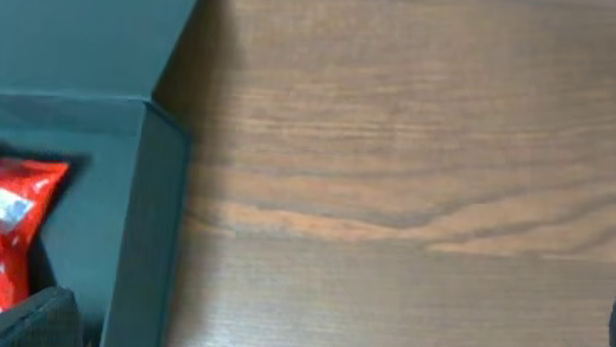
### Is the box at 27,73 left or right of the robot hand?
Left

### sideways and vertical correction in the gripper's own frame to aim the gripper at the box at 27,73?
Left by 8.2 inches, then down by 1.8 inches

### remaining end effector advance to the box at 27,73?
10.7 inches

